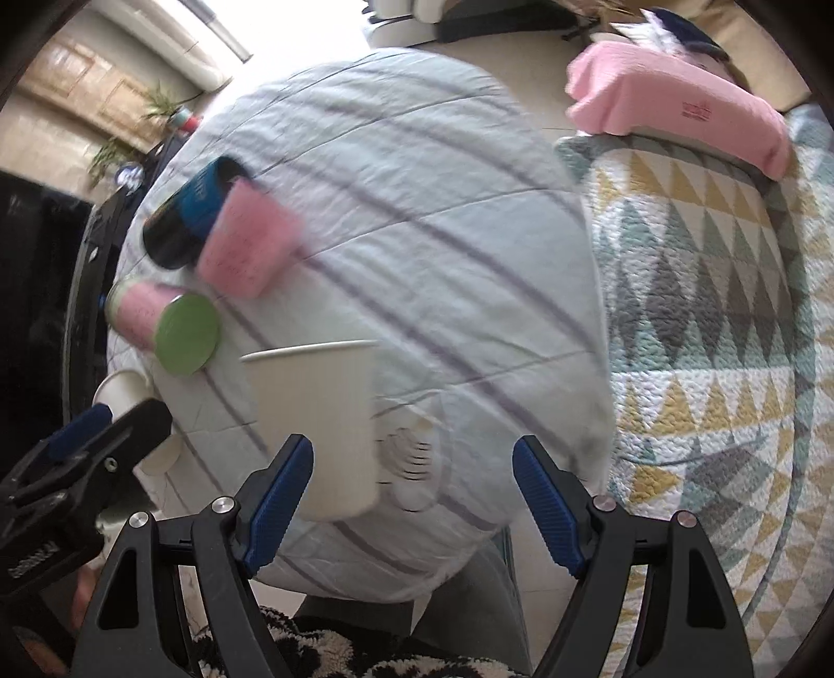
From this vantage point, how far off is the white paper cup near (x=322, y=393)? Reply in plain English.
The white paper cup near (x=322, y=393) lies at roughly 5.7 inches from the camera.
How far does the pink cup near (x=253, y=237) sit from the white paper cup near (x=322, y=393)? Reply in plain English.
In the real scene, the white paper cup near (x=322, y=393) and the pink cup near (x=253, y=237) are separated by 4.5 inches, point to point.
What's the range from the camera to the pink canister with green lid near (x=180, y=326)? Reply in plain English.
By my estimate, the pink canister with green lid near (x=180, y=326) is 7.6 inches from the camera.
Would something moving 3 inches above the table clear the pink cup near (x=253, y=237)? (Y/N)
Y
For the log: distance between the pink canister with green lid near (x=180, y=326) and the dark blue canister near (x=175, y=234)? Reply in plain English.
The distance separating the pink canister with green lid near (x=180, y=326) and the dark blue canister near (x=175, y=234) is roughly 3.3 inches.
